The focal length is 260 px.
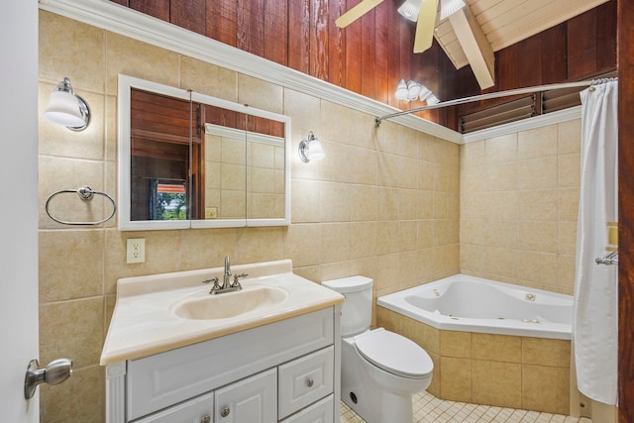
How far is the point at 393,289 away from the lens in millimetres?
2309

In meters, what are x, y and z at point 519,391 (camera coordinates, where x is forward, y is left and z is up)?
(1.73, -1.34, -1.20)

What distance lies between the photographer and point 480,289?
8.71 ft

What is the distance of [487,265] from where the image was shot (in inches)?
109

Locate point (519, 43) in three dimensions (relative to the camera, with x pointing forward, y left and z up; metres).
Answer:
(2.49, -1.94, 1.61)

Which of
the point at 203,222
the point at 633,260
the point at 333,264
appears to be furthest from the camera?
the point at 333,264

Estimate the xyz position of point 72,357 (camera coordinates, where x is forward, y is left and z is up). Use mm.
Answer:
(1083, 1015, -605)

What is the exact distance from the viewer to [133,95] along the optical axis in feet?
3.89

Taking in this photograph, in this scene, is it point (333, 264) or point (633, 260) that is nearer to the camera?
point (633, 260)

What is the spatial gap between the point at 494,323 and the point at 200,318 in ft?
6.11

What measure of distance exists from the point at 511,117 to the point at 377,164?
1592 mm

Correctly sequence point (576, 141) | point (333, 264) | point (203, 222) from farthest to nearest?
point (576, 141), point (333, 264), point (203, 222)

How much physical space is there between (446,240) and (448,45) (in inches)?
78.7

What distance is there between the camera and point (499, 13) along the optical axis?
2.25 meters

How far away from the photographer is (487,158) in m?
2.77

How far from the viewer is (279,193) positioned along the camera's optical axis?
1.63 m

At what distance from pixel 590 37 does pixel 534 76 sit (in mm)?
402

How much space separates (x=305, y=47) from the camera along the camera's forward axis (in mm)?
1769

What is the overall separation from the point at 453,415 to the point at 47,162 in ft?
8.37

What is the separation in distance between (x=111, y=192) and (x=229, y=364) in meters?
0.89

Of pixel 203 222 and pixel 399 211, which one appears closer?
pixel 203 222

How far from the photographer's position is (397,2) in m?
2.33
